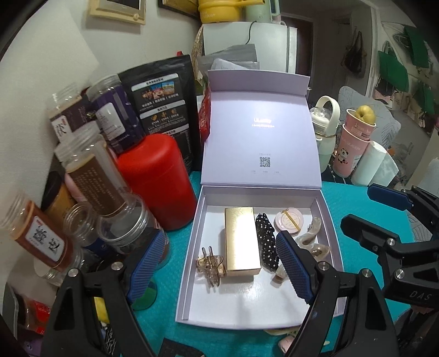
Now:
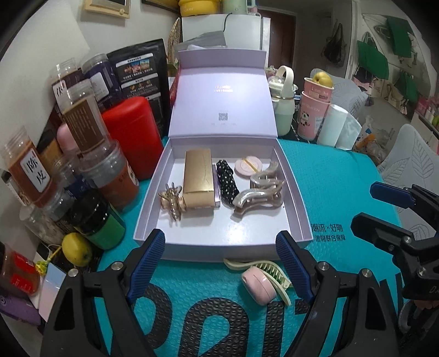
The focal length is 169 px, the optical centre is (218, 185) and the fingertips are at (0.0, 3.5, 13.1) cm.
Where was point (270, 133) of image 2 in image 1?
[316, 184]
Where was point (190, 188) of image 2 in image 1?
[233, 264]
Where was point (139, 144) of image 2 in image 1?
[168, 199]
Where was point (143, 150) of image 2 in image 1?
[172, 202]
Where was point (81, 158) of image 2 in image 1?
[99, 216]
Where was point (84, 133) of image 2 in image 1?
[99, 198]
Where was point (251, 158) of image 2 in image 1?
[292, 210]
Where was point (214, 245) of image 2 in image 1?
[257, 327]
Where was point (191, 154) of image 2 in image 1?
[232, 214]
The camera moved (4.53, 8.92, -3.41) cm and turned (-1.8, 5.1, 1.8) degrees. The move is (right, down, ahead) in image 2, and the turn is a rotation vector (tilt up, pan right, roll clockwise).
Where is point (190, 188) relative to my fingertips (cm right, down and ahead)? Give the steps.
In image 1: (233, 264)
Lens distortion: too large to triangulate
Estimated depth: about 23.4 cm
Right of the camera = (x - centre x) * depth / focal length = (190 - 218) * 23.4 / 169 = -3.9 cm
Down from the camera = (y - centre y) * depth / focal length = (188 - 185) * 23.4 / 169 = 0.4 cm
From the fingertips = (right, down, depth) - fingertips = (-3.9, 0.4, 23.4) - (0.0, 3.5, 13.1) = (-3.9, -3.1, 10.3) cm
Between the fingers? no
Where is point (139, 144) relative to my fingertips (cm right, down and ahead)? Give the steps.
In image 1: (168, 199)
Lens distortion: too large to triangulate
Estimated depth: about 27.4 cm
Right of the camera: about -14.2 cm
Down from the camera: about -7.4 cm
From the fingertips = (right, down, depth) - fingertips = (-14.2, -7.4, 27.4) - (0.0, 3.5, 13.1) = (-14.2, -10.9, 14.3) cm
Between the fingers? no
